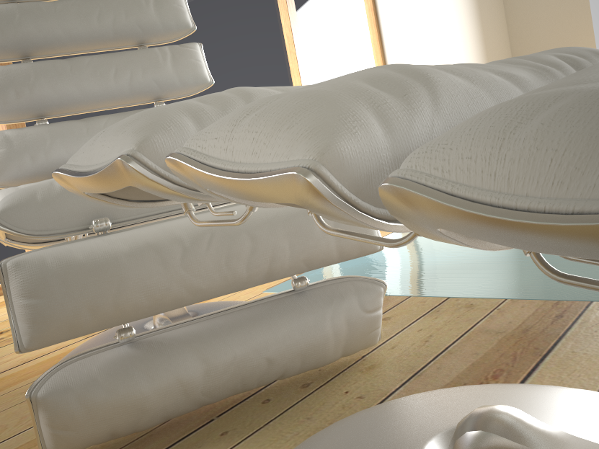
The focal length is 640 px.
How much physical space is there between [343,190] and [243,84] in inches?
129

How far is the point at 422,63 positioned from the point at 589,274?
366cm

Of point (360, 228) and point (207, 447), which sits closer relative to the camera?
point (207, 447)

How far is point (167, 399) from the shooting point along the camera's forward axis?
899mm

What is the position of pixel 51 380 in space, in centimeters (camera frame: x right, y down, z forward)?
(-33, 21, 85)

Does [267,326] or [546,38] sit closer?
[267,326]

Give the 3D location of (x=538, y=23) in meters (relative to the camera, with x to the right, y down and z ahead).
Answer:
(2.21, -1.86, 5.88)

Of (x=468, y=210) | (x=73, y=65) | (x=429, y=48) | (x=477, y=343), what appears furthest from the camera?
(x=429, y=48)

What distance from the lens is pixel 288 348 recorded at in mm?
973

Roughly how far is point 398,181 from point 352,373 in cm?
82

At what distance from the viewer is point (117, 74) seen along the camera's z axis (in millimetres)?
1469

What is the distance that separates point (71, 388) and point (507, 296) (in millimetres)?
836

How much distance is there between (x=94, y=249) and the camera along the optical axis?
841mm

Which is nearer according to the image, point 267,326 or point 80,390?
point 80,390

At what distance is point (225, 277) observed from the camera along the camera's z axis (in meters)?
0.90

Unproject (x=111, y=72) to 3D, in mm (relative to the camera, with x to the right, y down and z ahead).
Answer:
(-441, -356, 1464)

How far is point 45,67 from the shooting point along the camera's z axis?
141cm

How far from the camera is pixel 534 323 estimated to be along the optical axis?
3.66ft

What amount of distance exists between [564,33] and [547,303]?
5.30 metres

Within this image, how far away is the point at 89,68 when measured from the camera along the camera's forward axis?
1.45 meters

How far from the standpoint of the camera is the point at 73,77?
1.43 m

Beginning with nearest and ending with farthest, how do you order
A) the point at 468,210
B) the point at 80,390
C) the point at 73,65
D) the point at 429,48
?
the point at 468,210 < the point at 80,390 < the point at 73,65 < the point at 429,48

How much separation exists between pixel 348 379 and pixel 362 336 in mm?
72
